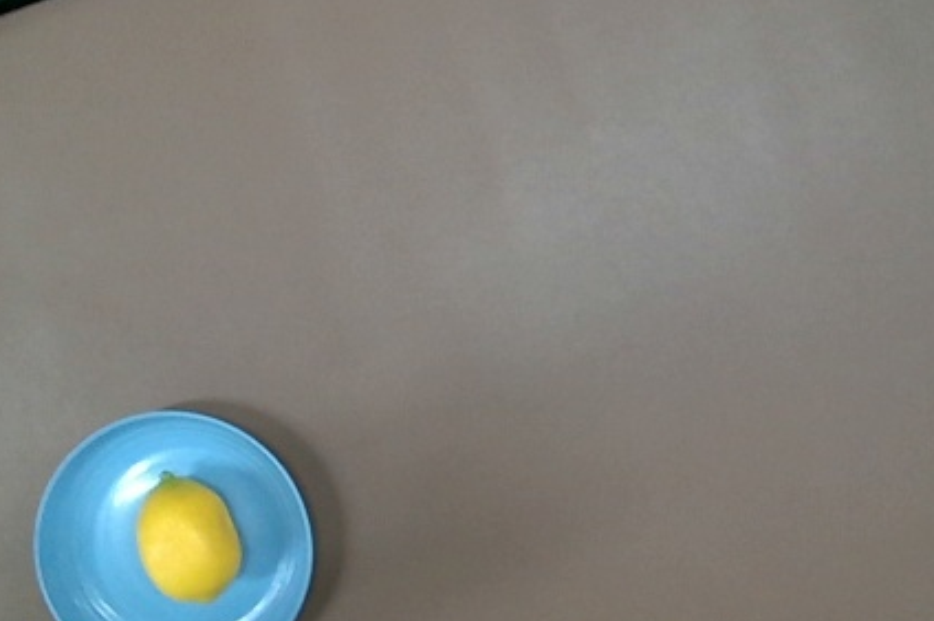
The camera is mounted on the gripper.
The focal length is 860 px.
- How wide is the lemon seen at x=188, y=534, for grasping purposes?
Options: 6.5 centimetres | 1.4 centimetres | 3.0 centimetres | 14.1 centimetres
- 6.5 centimetres
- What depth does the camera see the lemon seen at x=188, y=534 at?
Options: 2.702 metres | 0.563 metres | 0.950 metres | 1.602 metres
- 0.563 metres
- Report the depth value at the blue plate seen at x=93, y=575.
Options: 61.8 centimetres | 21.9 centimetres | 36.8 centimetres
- 61.8 centimetres
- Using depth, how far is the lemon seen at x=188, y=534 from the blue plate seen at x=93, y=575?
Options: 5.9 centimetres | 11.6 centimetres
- 11.6 centimetres
